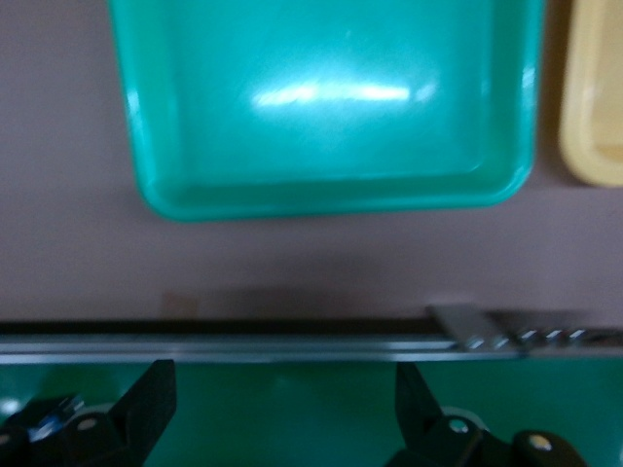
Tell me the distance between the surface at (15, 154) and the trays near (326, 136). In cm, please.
22.2 cm.

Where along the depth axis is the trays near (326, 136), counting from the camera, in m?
0.258 m.

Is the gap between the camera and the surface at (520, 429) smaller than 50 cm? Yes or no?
Yes.

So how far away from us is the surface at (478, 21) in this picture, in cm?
24.0 cm.

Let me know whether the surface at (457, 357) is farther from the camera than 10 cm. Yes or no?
Yes.

